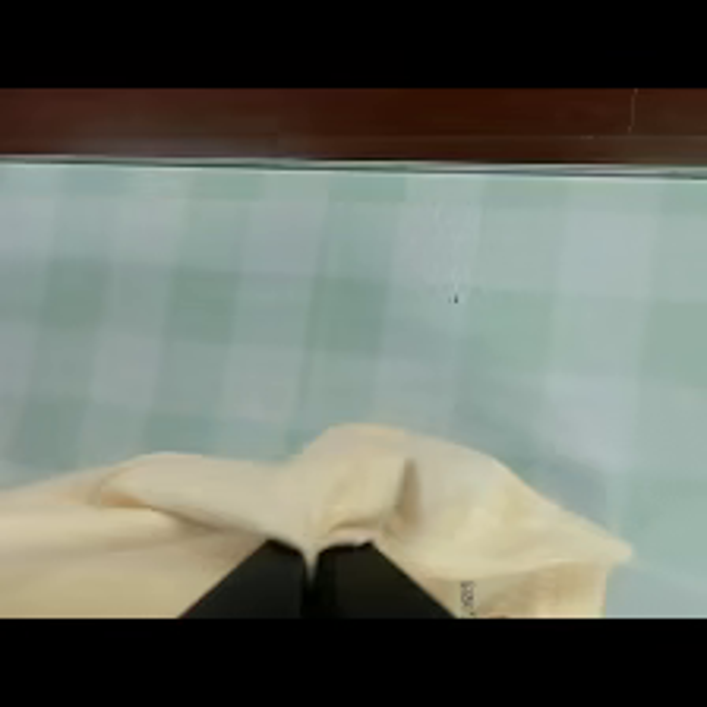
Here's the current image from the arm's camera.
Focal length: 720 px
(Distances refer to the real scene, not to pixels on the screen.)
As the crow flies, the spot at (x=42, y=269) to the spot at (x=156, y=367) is 0.09 meters.
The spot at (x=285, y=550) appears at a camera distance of 0.17 meters.
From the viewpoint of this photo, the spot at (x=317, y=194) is 0.37 meters away.
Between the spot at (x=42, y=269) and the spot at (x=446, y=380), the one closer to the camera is the spot at (x=446, y=380).
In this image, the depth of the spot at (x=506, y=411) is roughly 0.33 meters.
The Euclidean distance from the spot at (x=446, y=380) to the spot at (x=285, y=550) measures 0.19 meters.
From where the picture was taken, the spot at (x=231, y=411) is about 0.37 meters away.
